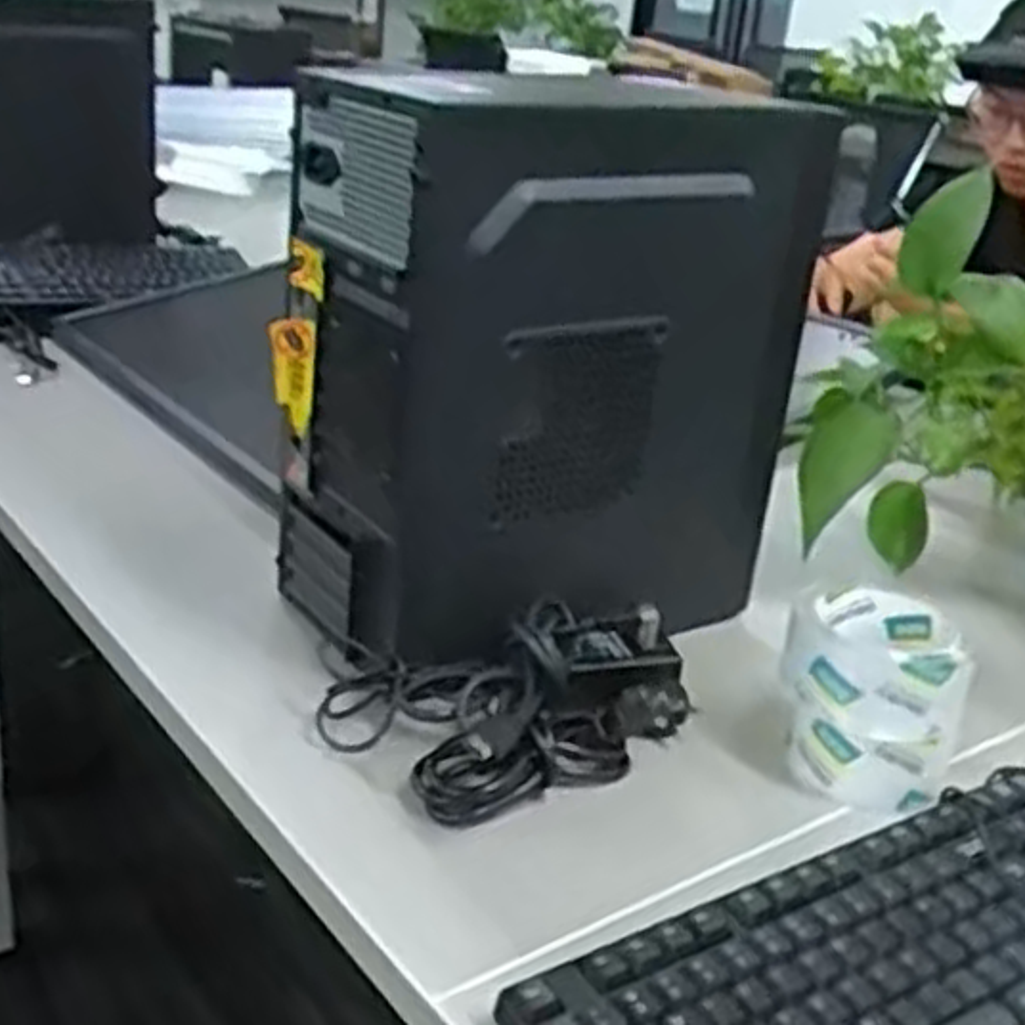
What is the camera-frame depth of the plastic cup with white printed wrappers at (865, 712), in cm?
73.7
